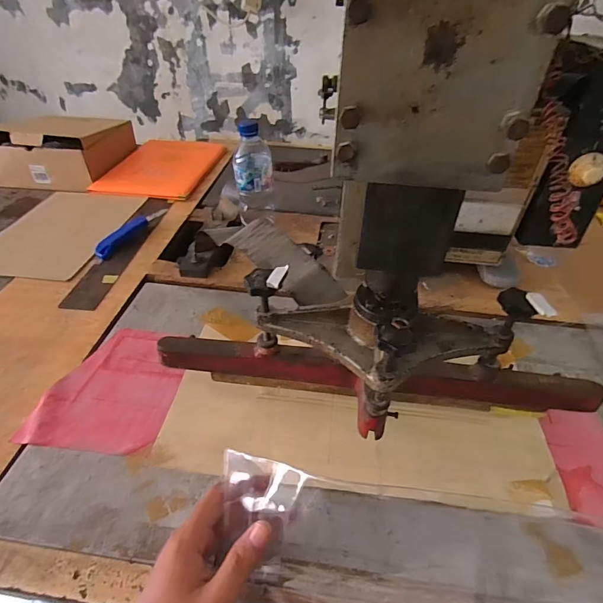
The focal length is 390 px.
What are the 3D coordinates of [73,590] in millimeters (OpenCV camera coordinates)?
(-202, 257, 349)

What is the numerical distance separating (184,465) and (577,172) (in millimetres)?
606

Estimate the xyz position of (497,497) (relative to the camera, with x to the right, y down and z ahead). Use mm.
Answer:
(209, 209, 418)

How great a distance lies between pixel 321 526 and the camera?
1.283 feet

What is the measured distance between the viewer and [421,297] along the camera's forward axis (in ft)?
2.205

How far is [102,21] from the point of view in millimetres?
1571

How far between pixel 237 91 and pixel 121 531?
65.45 inches

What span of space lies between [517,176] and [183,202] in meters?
0.690

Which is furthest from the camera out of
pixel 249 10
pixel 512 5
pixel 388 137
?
pixel 249 10

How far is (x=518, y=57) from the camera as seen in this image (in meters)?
0.217

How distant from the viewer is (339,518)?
0.397 meters

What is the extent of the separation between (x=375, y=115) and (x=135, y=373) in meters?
0.448

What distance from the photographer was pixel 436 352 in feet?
1.261

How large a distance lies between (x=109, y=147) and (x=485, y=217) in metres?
0.914

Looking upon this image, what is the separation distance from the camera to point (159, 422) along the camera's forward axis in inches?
18.91

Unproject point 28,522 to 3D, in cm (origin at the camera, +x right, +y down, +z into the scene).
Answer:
(-26.9, 21.7, 38.6)

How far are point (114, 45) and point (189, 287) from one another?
1496 mm

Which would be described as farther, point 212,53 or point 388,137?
point 212,53

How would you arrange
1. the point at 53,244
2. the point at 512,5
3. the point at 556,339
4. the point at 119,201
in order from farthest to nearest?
the point at 119,201 > the point at 53,244 > the point at 556,339 > the point at 512,5

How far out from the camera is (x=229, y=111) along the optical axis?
168.5 centimetres

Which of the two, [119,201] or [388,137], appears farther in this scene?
[119,201]

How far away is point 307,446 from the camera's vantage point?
454 mm
